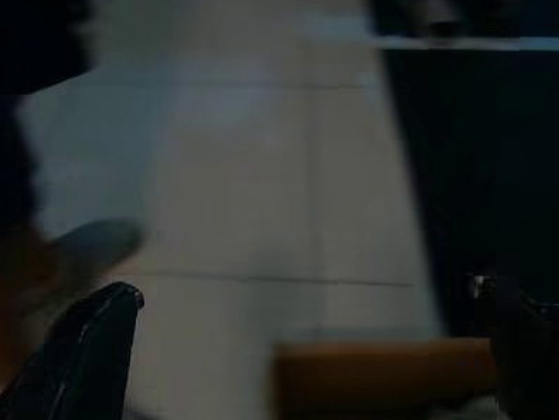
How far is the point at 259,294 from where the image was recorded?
0.97 metres

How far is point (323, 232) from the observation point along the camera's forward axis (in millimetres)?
1056

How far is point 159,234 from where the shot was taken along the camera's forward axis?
1.04 m

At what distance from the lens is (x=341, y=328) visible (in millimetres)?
929

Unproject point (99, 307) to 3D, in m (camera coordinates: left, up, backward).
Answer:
(0.029, -0.016, -0.092)

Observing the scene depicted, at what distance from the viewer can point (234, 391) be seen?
0.86 m

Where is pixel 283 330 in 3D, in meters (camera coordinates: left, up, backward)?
(-0.007, -0.195, -0.926)

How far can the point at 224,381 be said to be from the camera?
2.848 ft

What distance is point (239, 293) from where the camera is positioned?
967 mm

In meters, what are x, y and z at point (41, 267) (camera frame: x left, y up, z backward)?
(0.365, -0.090, -0.866)

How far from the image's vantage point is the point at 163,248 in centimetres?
102.3

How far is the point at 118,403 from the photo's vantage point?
97 mm
